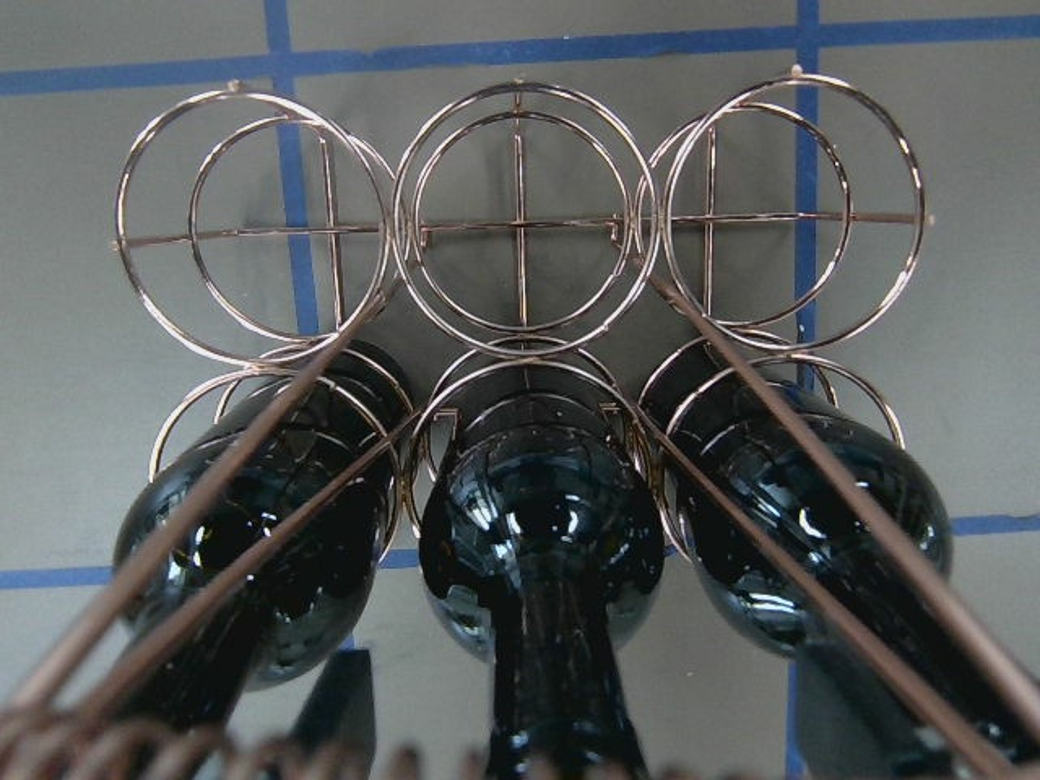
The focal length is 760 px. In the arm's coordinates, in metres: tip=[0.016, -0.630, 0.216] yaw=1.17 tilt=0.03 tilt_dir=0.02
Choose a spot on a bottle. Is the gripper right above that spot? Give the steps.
Bottle: at (540, 540)
Spot straight below the gripper: (542, 445)
Gap right in the image: about -0.007 m
Gap up in the image: about 0.016 m (measured in the arm's xy plane; from this camera angle, the point appears below the landing spot)
Image right, in the arm's axes = (cos(yaw), sin(yaw)) = (cos(1.17), sin(1.17)) = (0.390, 0.921)
Image up, in the arm's axes = (-sin(yaw), cos(yaw)) = (-0.921, 0.390)
Move = gap right * image right + gap up * image up = -0.007 * (0.390, 0.921) + 0.016 * (-0.921, 0.390) = (-0.017, 0.000) m
Target = tip + move = (0.016, -0.630) + (-0.017, 0.000) = (-0.001, -0.630) m
Distance to move = sqrt((-0.017)^2 + 0.000^2) = 0.017 m
Lined up (within 0.02 m)? 0.017 < 0.02, so yes
